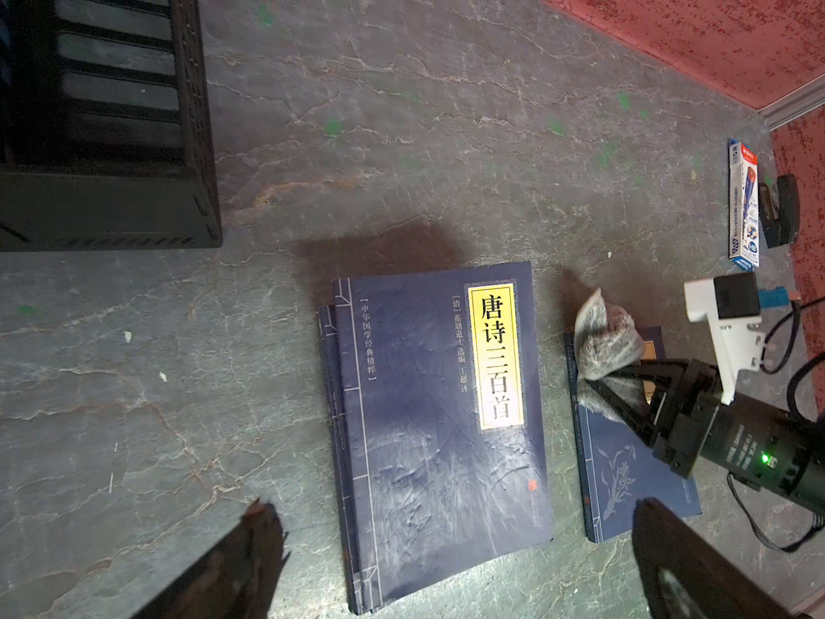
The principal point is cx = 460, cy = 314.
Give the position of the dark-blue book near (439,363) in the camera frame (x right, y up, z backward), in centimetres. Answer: [-1.3, -3.0, -23.7]
